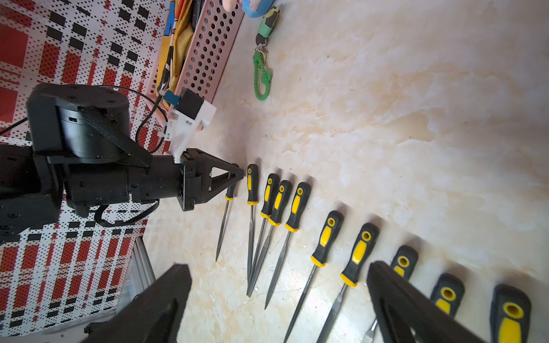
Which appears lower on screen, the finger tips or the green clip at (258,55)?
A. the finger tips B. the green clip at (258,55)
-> A.
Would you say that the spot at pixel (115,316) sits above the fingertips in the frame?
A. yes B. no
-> B.
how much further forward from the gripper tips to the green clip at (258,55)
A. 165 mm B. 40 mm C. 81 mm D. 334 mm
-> D.
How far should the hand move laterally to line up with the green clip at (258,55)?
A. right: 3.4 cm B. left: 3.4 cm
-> B.
